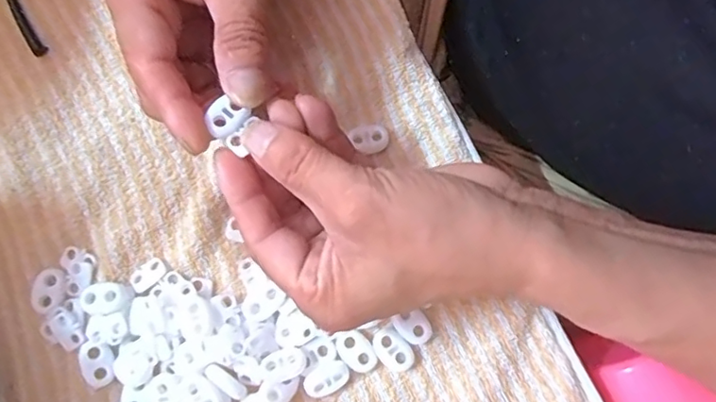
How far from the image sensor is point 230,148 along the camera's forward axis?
0.804 ft

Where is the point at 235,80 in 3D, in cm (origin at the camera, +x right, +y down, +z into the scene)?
(-5.1, -5.1, 23.9)

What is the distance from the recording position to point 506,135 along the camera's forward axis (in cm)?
39.5

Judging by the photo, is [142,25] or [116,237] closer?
[142,25]

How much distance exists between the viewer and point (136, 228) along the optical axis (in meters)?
0.292

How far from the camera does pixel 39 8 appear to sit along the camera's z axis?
1.045ft

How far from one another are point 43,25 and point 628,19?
35.1 cm

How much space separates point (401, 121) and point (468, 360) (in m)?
0.128

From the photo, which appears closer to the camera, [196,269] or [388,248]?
[388,248]

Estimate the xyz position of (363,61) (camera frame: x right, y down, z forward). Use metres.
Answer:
(0.003, -0.076, 0.313)

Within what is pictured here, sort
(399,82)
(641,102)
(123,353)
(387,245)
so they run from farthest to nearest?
1. (641,102)
2. (399,82)
3. (123,353)
4. (387,245)

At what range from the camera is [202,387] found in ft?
0.877

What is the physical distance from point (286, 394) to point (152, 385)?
0.063 meters

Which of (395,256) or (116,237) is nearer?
(395,256)

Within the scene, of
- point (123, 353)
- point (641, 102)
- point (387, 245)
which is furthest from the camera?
point (641, 102)

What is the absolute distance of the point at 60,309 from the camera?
277mm

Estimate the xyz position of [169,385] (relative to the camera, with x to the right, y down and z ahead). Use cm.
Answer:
(-8.9, 8.7, 26.9)

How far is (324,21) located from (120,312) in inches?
7.36

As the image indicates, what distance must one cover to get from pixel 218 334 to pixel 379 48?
6.78 inches

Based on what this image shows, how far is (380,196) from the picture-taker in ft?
0.693

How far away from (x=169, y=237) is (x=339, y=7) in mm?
157

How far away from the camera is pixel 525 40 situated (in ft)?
1.291

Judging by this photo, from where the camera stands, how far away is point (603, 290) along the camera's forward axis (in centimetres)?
22.2
